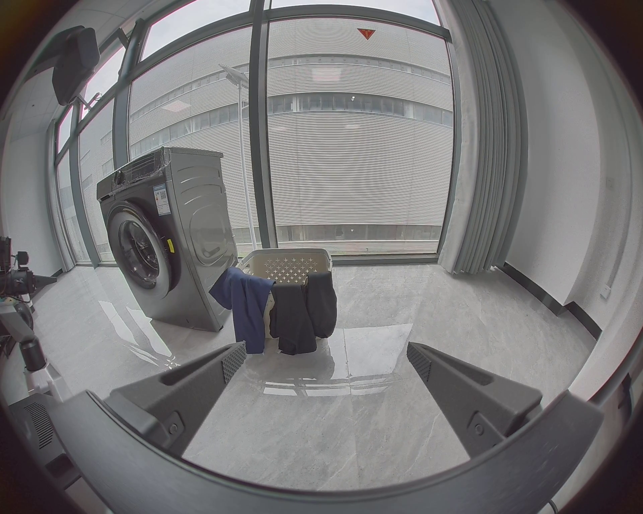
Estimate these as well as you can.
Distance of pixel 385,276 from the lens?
It's roughly 47.6 inches from the lens.
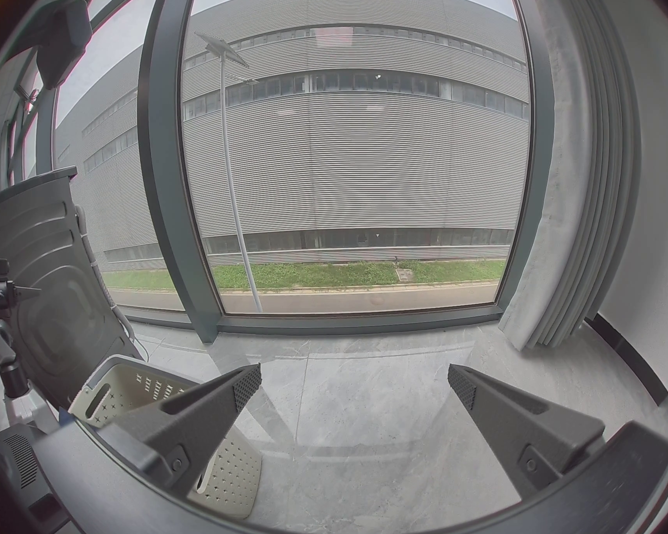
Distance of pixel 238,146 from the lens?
It's roughly 24.5 inches from the lens.
